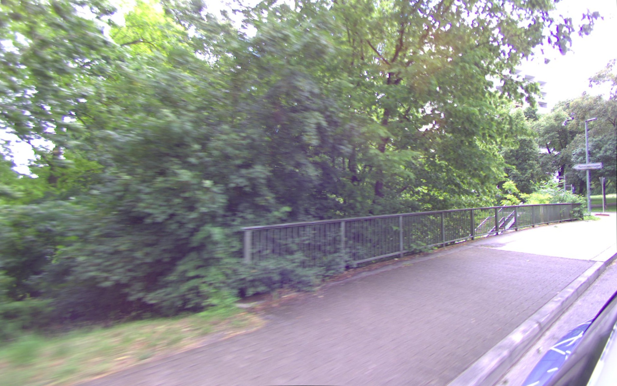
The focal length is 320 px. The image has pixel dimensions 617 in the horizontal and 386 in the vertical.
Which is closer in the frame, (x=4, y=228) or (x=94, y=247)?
(x=94, y=247)

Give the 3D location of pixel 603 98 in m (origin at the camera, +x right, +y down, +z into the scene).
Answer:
(34.80, -10.14, 37.11)

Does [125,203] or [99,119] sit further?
[99,119]

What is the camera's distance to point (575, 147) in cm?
3943

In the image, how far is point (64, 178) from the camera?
51.9 feet

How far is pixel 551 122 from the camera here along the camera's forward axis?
42.4 meters

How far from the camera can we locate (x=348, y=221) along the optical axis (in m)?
6.18

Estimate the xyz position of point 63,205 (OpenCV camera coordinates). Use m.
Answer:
(-5.34, 0.35, 7.09)

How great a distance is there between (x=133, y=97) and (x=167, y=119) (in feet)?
3.08

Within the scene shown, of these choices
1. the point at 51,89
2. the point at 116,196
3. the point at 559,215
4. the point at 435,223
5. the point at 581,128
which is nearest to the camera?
the point at 116,196

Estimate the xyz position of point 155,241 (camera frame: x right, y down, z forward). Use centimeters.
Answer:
(-249, 84, 532)

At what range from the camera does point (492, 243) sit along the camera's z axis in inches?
354

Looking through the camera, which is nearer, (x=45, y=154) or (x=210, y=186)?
(x=210, y=186)

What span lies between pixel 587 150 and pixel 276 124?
43.7 meters

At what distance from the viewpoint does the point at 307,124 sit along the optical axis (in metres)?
4.64

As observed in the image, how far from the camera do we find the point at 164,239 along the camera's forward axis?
16.9ft

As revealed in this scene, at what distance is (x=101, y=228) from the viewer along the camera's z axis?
17.5ft

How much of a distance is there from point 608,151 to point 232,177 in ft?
142

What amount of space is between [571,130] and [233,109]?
54866mm

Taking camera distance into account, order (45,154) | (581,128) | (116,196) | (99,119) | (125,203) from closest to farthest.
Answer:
1. (125,203)
2. (116,196)
3. (99,119)
4. (45,154)
5. (581,128)

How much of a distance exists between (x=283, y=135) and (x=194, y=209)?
180 cm

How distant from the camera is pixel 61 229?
17.4 feet

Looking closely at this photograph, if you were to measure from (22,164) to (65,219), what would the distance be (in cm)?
1308
